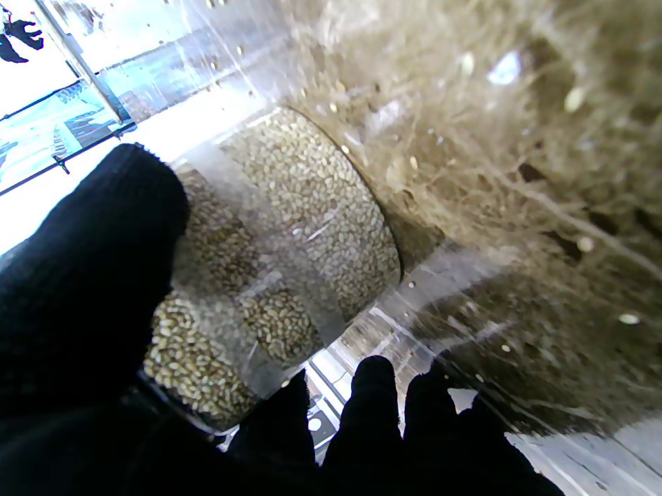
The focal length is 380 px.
**Question:** I need to know: is point (261, 355) nearer the camera than point (546, 315) is?
**Answer:** no

**Question:** Give me the range from the camera to point (651, 390).
**Answer:** 2.7 in

**Question:** Need depth of point (293, 69) from the camera.
**Answer:** 4.0 in

**Question:** Find the depth of point (90, 208).
**Answer:** 2.6 in

**Question:** what is distance of point (35, 439) to the camera
**Answer:** 1.9 in

**Question:** Is point (528, 179) more than 5 in from where the picture was taken?
**Answer:** no

